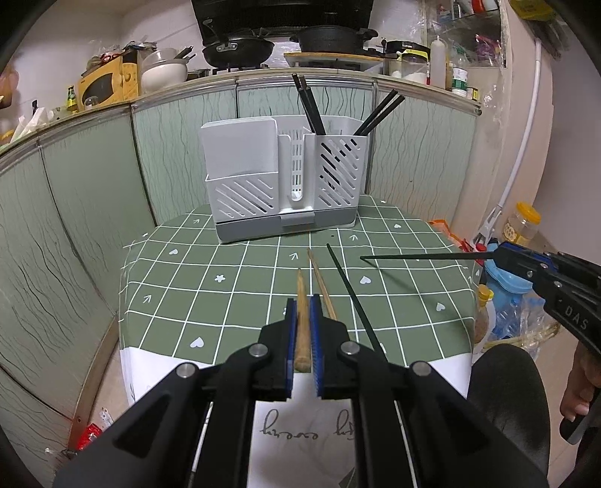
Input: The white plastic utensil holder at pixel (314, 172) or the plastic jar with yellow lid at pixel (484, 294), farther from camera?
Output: plastic jar with yellow lid
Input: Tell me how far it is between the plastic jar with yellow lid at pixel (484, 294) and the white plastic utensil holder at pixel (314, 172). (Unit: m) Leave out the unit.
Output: 0.485
